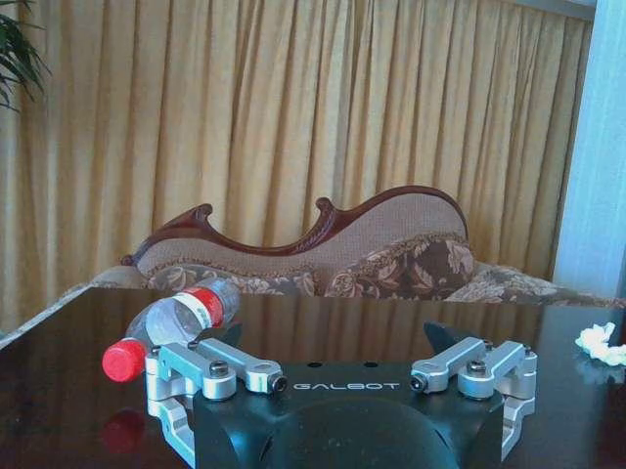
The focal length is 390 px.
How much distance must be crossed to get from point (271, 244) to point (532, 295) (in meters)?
1.45

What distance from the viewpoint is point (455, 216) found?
2.01 metres

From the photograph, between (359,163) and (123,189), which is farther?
(359,163)

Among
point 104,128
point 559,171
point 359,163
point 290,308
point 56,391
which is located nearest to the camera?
point 56,391

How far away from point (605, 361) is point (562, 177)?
9.076 ft

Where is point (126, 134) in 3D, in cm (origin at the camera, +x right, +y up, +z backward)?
(-104.0, 58.2, -212.3)

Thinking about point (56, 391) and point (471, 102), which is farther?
point (471, 102)

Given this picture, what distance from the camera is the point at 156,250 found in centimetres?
169.1

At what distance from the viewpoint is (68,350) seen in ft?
1.30

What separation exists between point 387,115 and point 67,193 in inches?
76.04

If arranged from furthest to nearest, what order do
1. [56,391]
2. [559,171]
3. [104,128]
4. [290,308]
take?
[559,171] → [104,128] → [290,308] → [56,391]

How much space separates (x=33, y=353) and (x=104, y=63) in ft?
7.05

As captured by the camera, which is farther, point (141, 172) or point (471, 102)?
point (471, 102)

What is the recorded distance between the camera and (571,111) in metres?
2.73

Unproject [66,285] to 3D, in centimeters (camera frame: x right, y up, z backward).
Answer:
(-138.4, -25.9, -213.2)

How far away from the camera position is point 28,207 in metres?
2.07

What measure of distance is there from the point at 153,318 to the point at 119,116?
2088mm

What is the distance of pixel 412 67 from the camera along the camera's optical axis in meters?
2.46

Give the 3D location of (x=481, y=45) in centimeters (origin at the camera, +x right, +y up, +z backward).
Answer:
(110.9, 129.0, -254.2)

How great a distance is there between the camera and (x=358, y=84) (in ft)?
7.87

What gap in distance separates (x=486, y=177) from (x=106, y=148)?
2424 mm

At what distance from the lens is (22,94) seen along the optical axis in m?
1.99

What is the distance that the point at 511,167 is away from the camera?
2.70m
